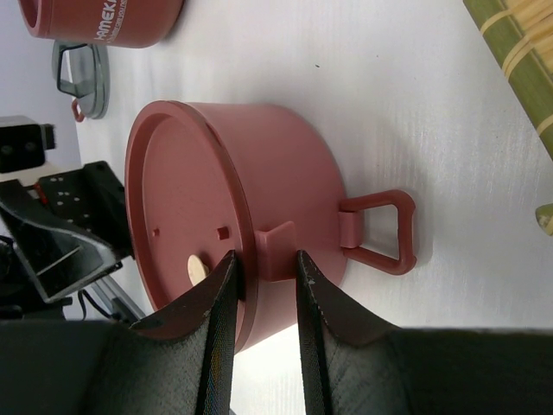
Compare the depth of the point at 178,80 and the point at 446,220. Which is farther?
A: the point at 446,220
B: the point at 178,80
B

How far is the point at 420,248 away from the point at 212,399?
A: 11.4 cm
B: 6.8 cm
A

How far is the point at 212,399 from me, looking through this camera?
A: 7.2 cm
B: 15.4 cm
A

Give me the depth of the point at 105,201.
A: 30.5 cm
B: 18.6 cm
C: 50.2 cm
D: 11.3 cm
A

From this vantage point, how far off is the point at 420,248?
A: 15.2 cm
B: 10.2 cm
A

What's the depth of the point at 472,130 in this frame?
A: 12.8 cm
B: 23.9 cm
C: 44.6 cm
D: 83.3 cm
A

